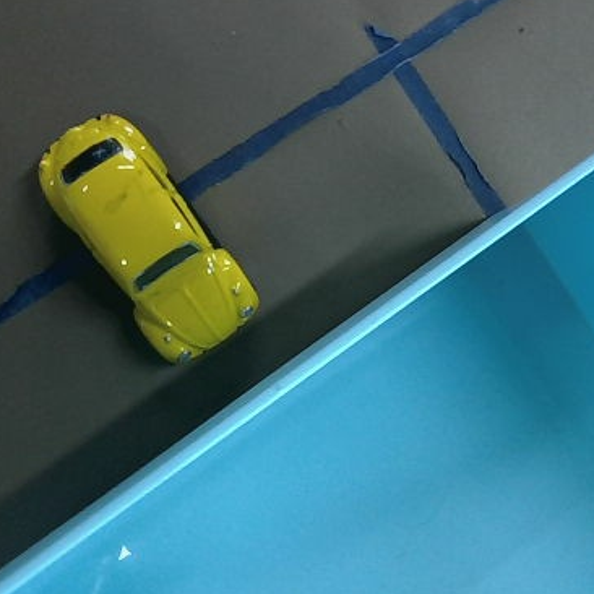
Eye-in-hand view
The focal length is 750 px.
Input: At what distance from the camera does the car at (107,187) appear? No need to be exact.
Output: 29 centimeters
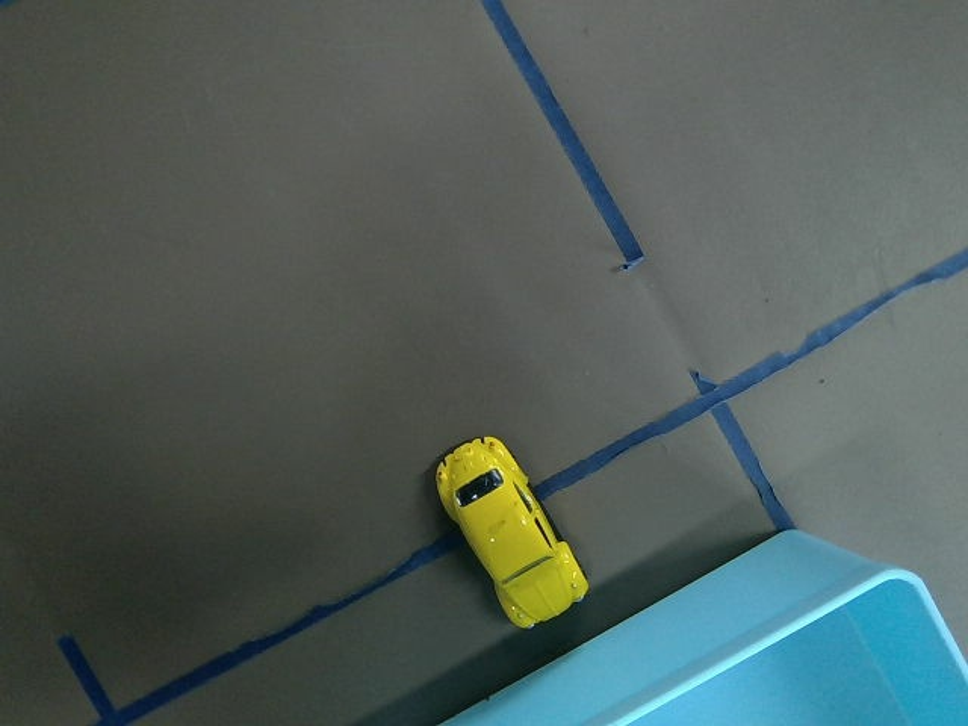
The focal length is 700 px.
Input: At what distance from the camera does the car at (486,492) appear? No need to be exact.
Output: 37 centimeters
